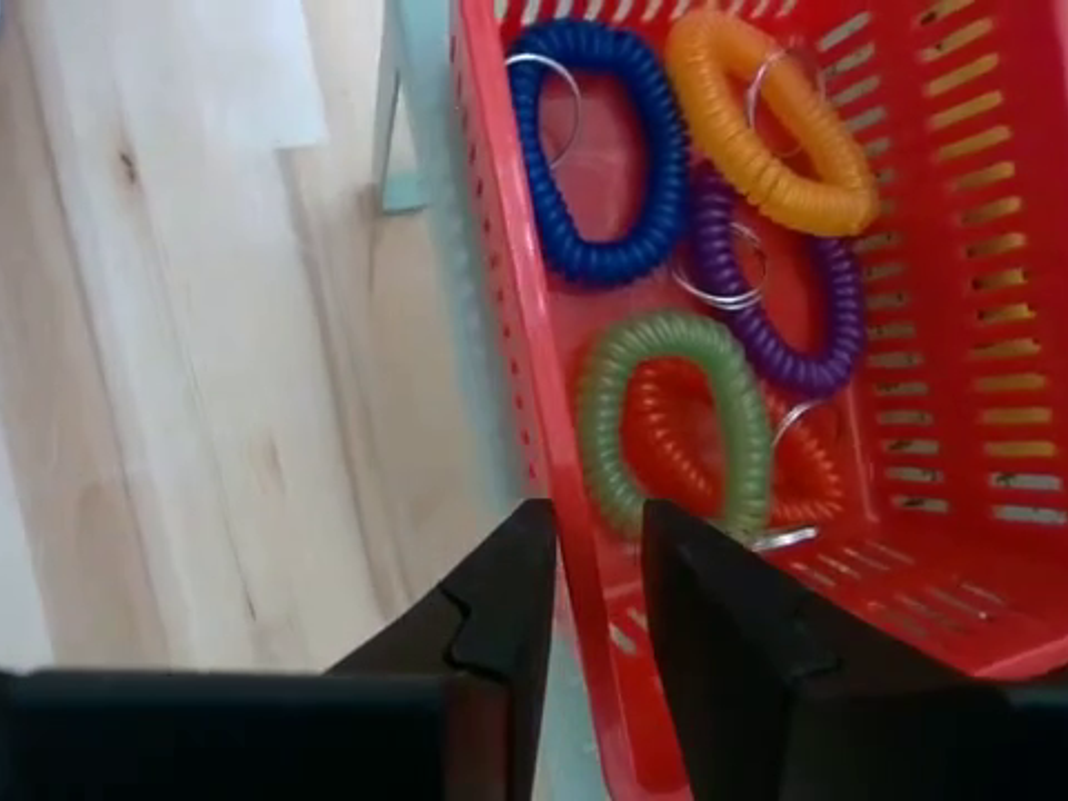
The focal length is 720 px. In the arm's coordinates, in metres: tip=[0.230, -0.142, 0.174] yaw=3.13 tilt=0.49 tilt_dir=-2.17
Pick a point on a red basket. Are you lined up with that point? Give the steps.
Red basket: pixel (986, 555)
Where the gripper would land: (423, 470)
Gap right in the picture ~ 0.098 m
Gap up in the picture ~ -0.012 m
Picture right, in the arm's axes = (cos(yaw), sin(yaw)) = (cos(3.13), sin(3.13)) = (-1.000, 0.012)
Picture up, in the arm's axes = (-sin(yaw), cos(yaw)) = (-0.012, -1.000)
Move = gap right * picture right + gap up * picture up = 0.098 * (-1.000, 0.012) + (-0.012) * (-0.012, -1.000) = (-0.098, 0.013) m
Target = tip + move = (0.230, -0.142) + (-0.098, 0.013) = (0.132, -0.129) m
Distance to move = sqrt((-0.098)**2 + 0.013**2) = 0.099 m
Lined up (within 0.02 m)? 0.099 >= 0.02, so no
